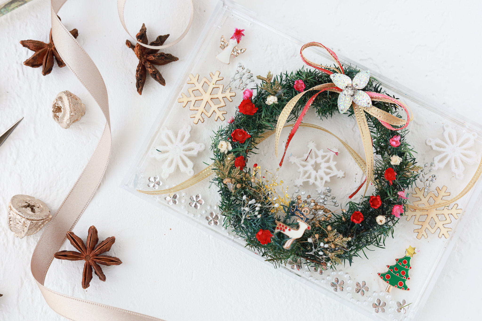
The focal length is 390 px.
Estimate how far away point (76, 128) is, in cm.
17.9
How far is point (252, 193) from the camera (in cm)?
15.6
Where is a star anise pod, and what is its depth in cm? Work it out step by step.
Position in the image: (149, 58)
Edges: (142, 94), (143, 23)
Size in pixels = sqrt((143 - 142)^2 + (94 - 23)^2) = 71 px
Physical size: about 3.1 cm
Distance = focal length * physical size / size in pixels = 390 * 3.1 / 71 = 17.0 cm
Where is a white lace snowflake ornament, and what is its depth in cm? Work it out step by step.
Position in the image: (313, 164)
Edges: (287, 160), (344, 172)
Size in pixels = sqrt((344 - 287)^2 + (172 - 160)^2) = 58 px
Physical size: about 2.4 cm
Distance = focal length * physical size / size in pixels = 390 * 2.4 / 58 = 16.1 cm
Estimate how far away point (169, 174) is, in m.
0.165
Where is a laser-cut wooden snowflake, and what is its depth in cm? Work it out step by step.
Position in the image: (206, 97)
Edges: (177, 98), (235, 95)
Size in pixels = sqrt((235 - 177)^2 + (98 - 95)^2) = 58 px
Physical size: about 2.5 cm
Distance = focal length * physical size / size in pixels = 390 * 2.5 / 58 = 16.8 cm
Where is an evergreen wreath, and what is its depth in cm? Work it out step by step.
Position in the image: (322, 223)
Edges: (212, 136), (397, 222)
Size in pixels = sqrt((397 - 212)^2 + (222 - 136)^2) = 204 px
Physical size: about 8.2 cm
Distance = focal length * physical size / size in pixels = 390 * 8.2 / 204 = 15.7 cm
